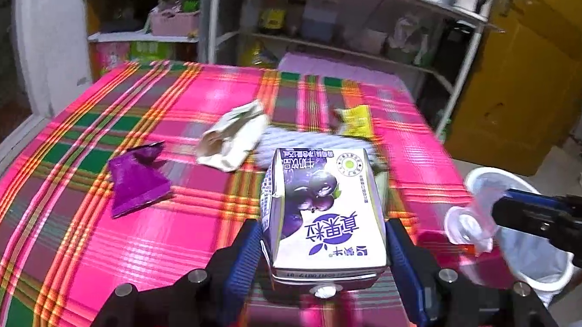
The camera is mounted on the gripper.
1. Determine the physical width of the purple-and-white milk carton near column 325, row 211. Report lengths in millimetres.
57 mm
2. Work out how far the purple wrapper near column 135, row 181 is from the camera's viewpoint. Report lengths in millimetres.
182 mm
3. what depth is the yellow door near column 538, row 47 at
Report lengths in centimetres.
90.5 cm
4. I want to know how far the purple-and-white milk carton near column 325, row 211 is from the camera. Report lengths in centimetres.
12.2 cm
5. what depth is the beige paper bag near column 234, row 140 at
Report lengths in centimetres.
26.3 cm
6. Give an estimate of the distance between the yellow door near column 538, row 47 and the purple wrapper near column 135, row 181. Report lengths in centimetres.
151.9 cm
